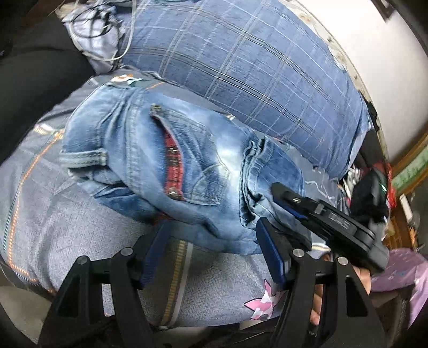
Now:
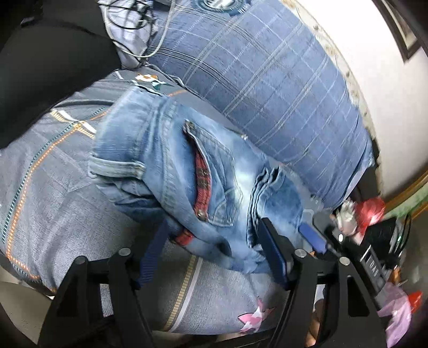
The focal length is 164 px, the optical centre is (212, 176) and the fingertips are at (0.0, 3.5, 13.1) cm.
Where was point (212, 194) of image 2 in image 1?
[186, 172]
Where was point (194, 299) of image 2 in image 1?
[189, 288]
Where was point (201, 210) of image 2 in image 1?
[172, 188]
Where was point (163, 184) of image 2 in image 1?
[126, 165]
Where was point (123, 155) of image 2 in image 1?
[87, 145]
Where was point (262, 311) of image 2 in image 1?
[272, 295]
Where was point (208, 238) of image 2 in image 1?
[188, 219]
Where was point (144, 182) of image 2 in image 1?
[110, 167]
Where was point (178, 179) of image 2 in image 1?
[143, 160]
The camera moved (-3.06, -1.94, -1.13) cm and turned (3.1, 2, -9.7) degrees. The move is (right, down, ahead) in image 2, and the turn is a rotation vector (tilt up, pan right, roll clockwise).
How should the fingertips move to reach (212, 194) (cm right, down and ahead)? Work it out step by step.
Match in image 1: (186, 172)
Lens distortion: small
Corrected for the turn = (186, 172) rotated by (-3.1, -2, 9.7) degrees = (180, 176)
Disparity in x = 180 - 212 = -32 px
Pixels from centre = 180 - 212 = -32 px
Depth = (focal length * move right - pixels from centre * move ahead) / disparity = (164 * (-3.06) - (-32) * (-1.13)) / (-32) = (-501.84 - 36.16) / (-32) = -538 / (-32) = 16.8 cm
Right of the camera = (x - centre x) * depth / focal length = (212 - 212) * 16.8 / 164 = 0.0 cm
Down from the camera = (y - centre y) * depth / focal length = (194 - 176) * 16.8 / 164 = 1.8 cm
Offset = (right, down, depth) - fingertips = (0.0, 1.8, 16.8) - (0.0, 3.5, 13.1) = (0.0, -1.7, 3.7) cm
Between the fingers? no
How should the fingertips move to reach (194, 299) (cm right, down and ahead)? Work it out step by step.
Match in image 1: (189, 288)
Lens distortion: too large to triangulate
Estimated depth: about 15.4 cm
Right of the camera: about -2.2 cm
Down from the camera: about 14.6 cm
Offset = (right, down, depth) - fingertips = (-2.2, 14.6, 15.4) - (0.0, 3.5, 13.1) = (-2.2, 11.1, 2.3) cm
Between the fingers? no
